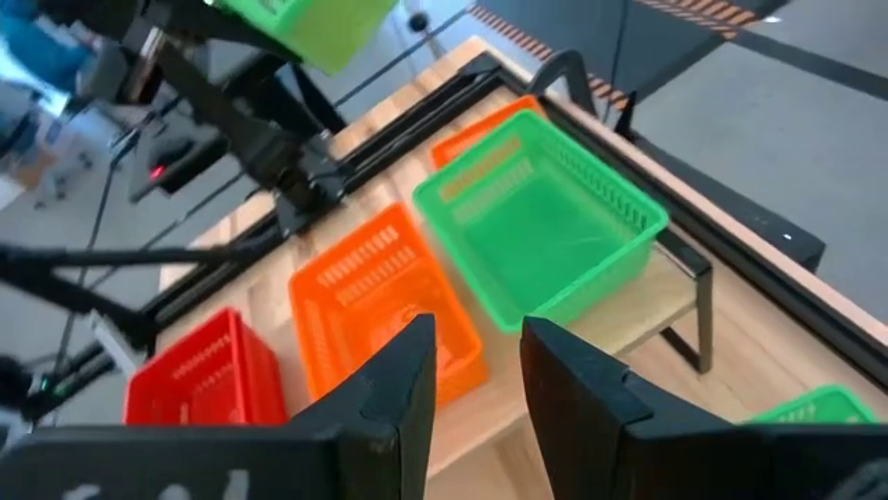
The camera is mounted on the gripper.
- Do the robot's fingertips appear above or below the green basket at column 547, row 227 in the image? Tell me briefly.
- The robot's fingertips appear below the green basket at column 547, row 227 in the image.
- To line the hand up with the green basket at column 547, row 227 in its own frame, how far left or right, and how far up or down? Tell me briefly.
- Go 70 mm to the right and 46 mm down.
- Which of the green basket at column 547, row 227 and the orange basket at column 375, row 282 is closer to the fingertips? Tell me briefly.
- The closer one is the green basket.
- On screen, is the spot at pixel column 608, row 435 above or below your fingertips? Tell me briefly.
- In the image, the spot at pixel column 608, row 435 is below the fingertips.
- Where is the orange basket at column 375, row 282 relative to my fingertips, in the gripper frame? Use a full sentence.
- Move 67 mm to the left, 104 mm down and 257 mm forward.
